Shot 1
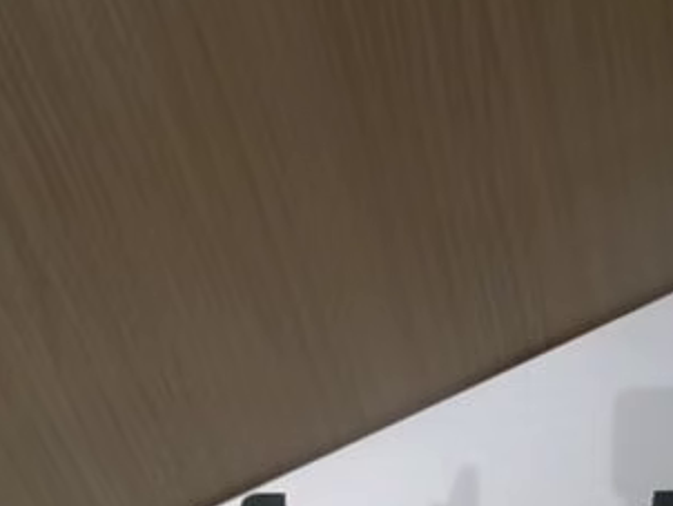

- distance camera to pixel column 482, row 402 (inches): 16.3
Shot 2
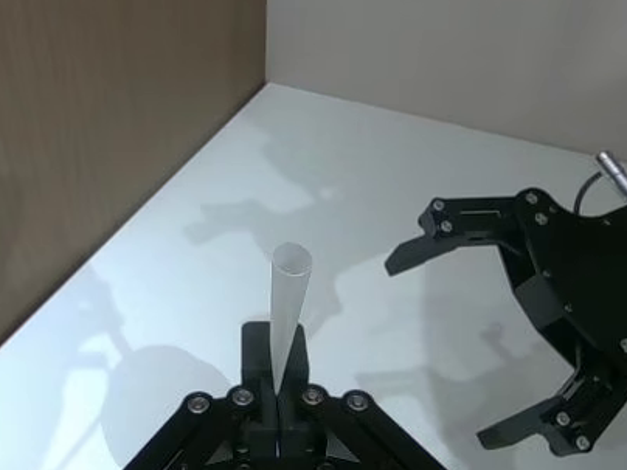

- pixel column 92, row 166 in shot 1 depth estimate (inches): 13.5
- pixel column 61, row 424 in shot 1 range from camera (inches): 14.4
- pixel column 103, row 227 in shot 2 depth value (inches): 21.7
